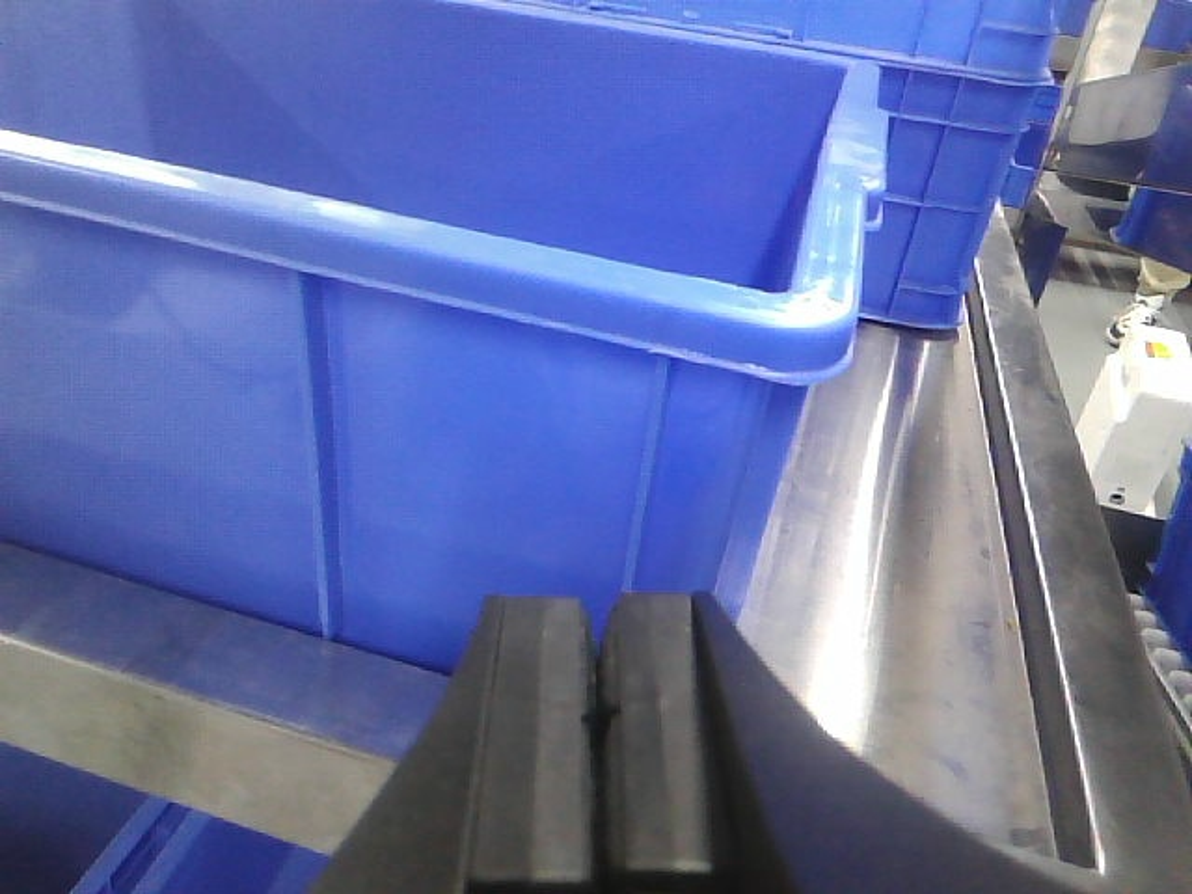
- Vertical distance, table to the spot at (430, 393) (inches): 4.3
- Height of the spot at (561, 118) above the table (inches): 4.2
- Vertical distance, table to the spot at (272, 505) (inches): 2.0
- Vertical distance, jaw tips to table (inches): 6.2
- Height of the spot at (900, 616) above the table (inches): 0.0
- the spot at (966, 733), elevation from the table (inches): 0.0
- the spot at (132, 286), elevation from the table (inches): 4.6
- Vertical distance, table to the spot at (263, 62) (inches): 3.8
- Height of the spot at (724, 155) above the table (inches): 4.3
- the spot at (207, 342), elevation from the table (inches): 4.1
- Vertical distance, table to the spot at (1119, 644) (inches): 0.9
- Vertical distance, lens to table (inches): 9.6
